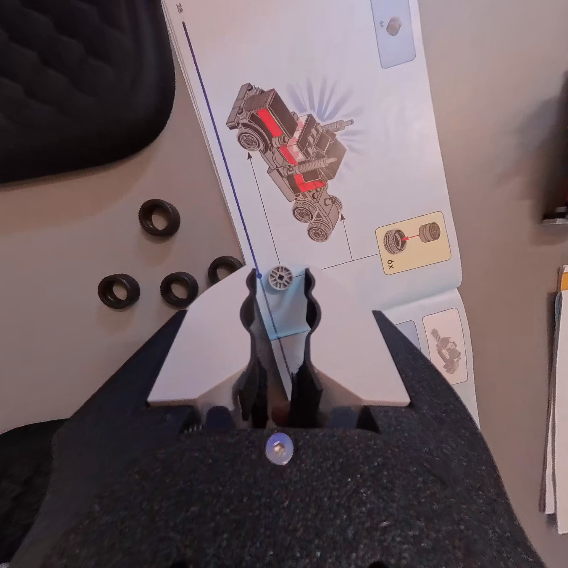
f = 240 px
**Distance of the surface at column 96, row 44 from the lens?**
11.0cm

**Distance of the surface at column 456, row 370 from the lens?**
16.5cm

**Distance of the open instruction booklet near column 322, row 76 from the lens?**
13.1cm

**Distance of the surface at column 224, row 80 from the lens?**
13.0cm

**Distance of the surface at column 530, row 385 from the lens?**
16.8cm

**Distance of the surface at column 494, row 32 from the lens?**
12.8cm

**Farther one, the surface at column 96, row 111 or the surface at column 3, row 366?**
the surface at column 3, row 366

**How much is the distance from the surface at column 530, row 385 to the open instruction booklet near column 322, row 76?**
24.2cm

